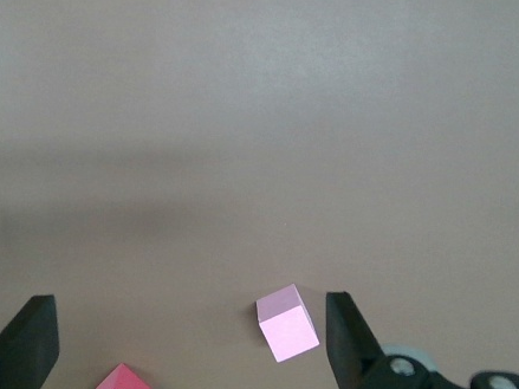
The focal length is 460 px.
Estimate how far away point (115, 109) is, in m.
0.620
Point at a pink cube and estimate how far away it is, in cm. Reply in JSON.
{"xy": [284, 319], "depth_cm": 58.5}
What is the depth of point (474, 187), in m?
0.627
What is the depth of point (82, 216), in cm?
63.3
